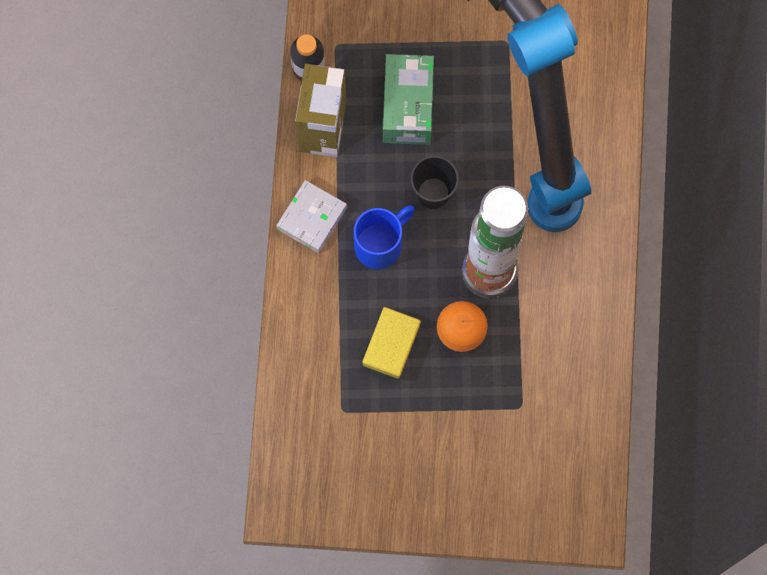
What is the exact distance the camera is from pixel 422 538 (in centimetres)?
327.1

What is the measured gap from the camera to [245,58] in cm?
411.2

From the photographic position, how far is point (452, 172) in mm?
3332

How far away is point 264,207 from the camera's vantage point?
4.04 meters

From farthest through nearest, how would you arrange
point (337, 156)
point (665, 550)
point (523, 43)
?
1. point (665, 550)
2. point (337, 156)
3. point (523, 43)

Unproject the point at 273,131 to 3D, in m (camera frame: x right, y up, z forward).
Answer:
(-0.205, 0.292, 4.078)

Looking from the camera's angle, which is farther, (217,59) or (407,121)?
(217,59)

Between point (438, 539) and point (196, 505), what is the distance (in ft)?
2.52

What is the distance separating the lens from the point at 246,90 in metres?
4.10

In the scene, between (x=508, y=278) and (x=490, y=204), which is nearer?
(x=490, y=204)

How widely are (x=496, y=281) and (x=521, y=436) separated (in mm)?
244

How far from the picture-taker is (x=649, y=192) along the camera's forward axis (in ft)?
13.29

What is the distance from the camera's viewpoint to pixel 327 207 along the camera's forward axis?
11.028 feet

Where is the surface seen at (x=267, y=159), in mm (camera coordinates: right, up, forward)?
(-216, 238, 4065)

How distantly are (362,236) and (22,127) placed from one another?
0.98 m

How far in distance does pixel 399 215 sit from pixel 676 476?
686 millimetres

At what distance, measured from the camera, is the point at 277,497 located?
328.5 cm
